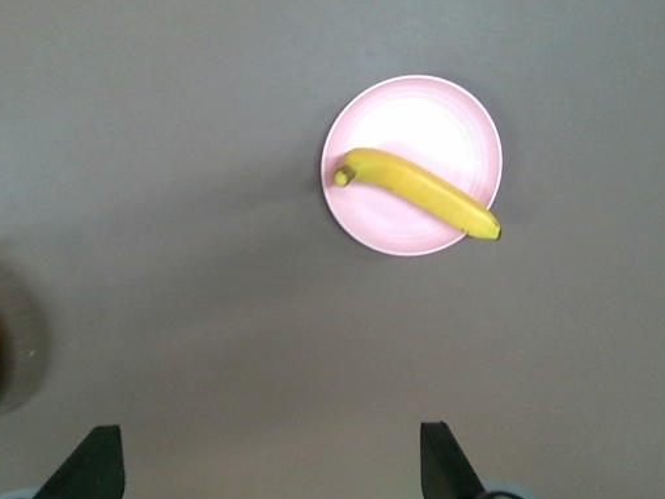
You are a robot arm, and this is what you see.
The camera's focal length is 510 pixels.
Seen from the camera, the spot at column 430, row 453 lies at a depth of 13.8 cm.
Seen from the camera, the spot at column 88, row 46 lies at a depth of 54.2 cm.
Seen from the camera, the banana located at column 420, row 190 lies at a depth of 54.0 cm.
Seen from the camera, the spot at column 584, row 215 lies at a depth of 60.3 cm.
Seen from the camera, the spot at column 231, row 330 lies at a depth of 63.5 cm.
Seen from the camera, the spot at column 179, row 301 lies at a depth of 62.4 cm.
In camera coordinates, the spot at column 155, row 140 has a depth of 57.1 cm.
